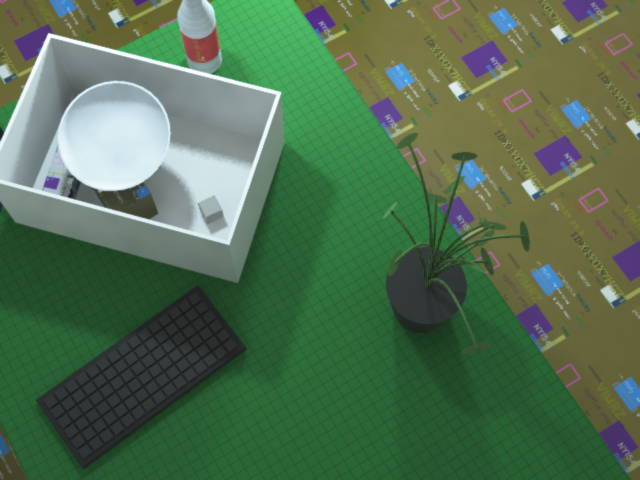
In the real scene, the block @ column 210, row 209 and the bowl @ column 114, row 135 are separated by 19 cm, point to point.
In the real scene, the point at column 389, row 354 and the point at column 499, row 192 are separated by 92 cm, point to point.
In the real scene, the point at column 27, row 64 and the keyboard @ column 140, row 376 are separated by 124 cm, point to point.
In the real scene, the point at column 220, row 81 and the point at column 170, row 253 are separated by 28 cm, point to point.
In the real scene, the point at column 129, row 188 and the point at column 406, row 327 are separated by 48 cm, point to point.
